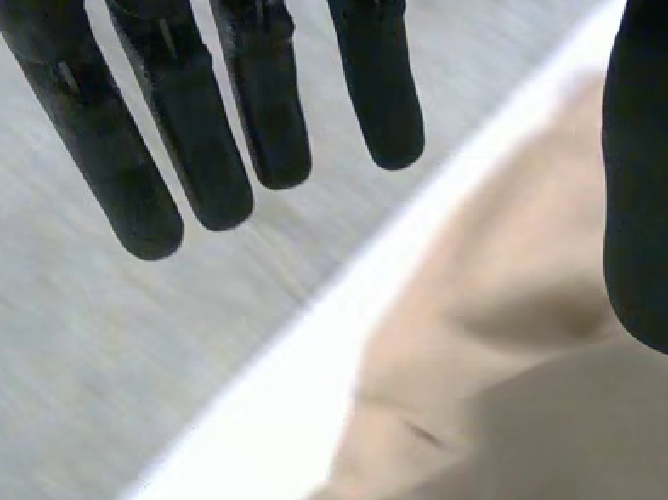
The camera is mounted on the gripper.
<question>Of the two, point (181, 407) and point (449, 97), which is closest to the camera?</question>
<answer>point (181, 407)</answer>
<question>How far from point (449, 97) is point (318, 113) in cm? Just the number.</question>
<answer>16.0</answer>
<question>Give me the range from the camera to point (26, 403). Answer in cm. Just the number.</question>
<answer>60.3</answer>
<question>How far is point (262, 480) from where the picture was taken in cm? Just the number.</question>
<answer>42.0</answer>
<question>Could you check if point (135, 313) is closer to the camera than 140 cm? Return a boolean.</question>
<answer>true</answer>
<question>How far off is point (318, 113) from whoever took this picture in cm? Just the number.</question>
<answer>71.5</answer>
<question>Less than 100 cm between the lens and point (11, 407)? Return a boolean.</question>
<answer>true</answer>
